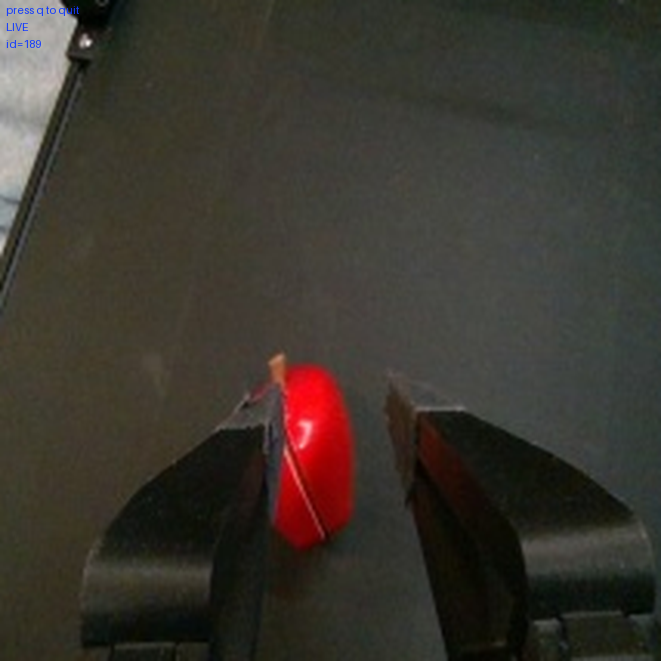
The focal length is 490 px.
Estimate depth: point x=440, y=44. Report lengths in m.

~0.290 m

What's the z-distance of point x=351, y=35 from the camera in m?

~0.299 m

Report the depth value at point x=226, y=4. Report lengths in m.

~0.316 m

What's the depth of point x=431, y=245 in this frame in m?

~0.259 m

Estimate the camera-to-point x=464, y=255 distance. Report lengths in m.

~0.256 m

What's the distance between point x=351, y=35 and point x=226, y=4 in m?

~0.085 m

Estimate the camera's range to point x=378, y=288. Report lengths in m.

~0.255 m

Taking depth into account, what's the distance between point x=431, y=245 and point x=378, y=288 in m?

~0.033 m

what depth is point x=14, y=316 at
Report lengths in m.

~0.269 m

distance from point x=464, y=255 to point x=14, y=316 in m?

~0.253 m

